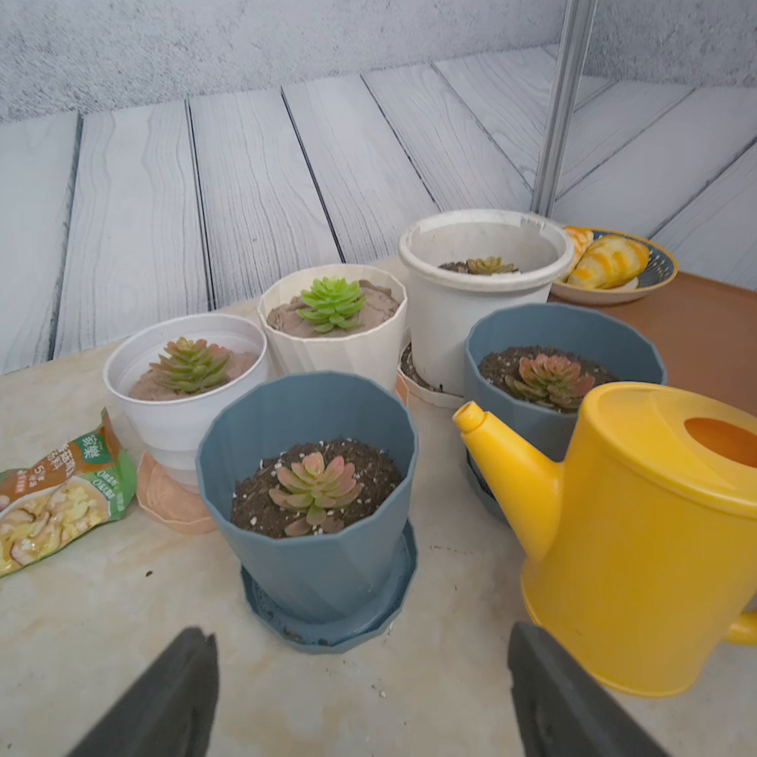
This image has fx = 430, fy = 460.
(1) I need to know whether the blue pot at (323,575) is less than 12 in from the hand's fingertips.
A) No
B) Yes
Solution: B
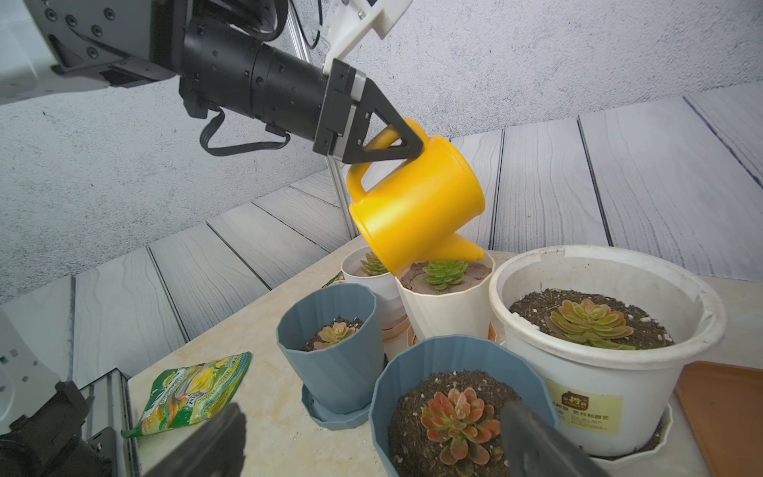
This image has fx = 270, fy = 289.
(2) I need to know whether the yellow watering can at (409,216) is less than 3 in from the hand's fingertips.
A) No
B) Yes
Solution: A
